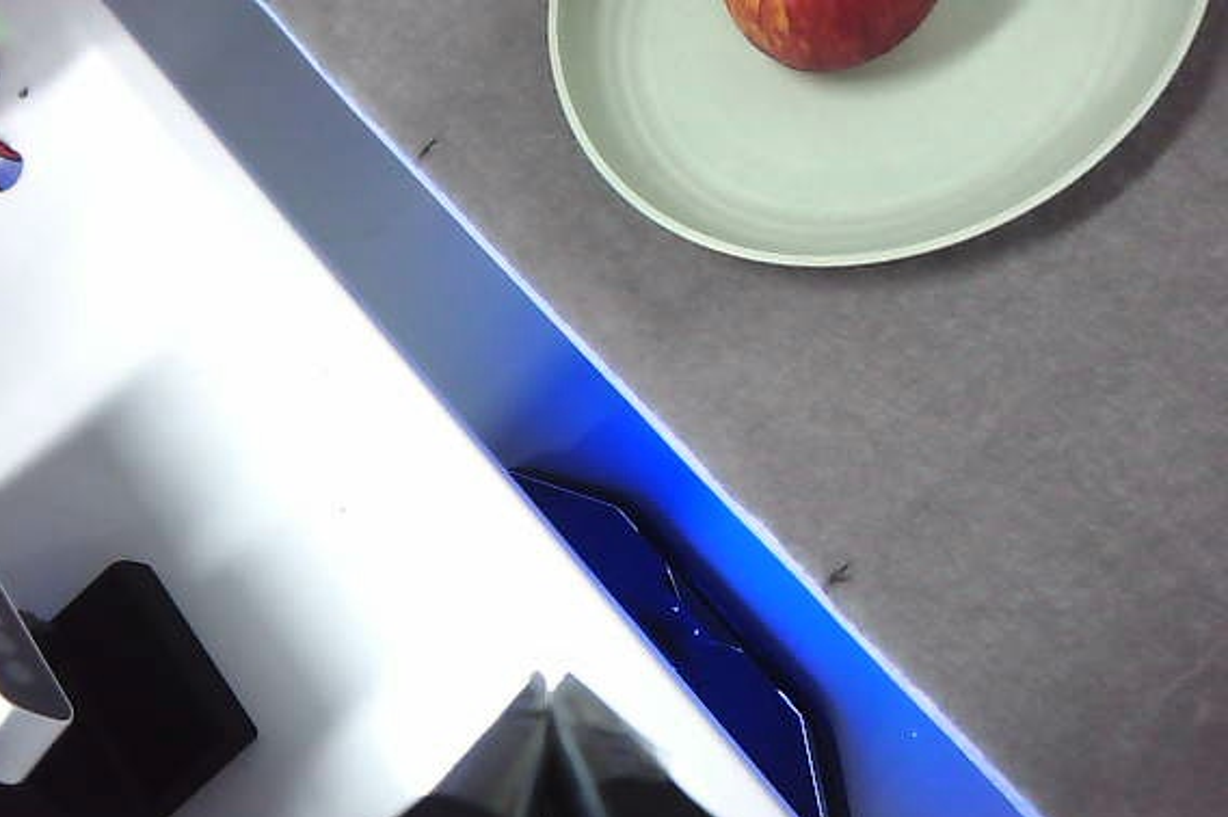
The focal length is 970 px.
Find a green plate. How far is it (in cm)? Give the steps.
Pixel: (883, 152)
Edge pixels: (574, 134), (1127, 134)
Size in pixels = 1127 - 574 = 553 px
Real size ≈ 16.8 cm
Distance from the camera = focal length · real size / size in pixels = 970 · 16.8 / 553 = 29.5 cm
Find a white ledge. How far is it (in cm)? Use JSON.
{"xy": [169, 498], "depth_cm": 38.0}
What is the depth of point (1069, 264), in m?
0.297
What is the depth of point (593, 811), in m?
0.094
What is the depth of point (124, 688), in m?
0.361
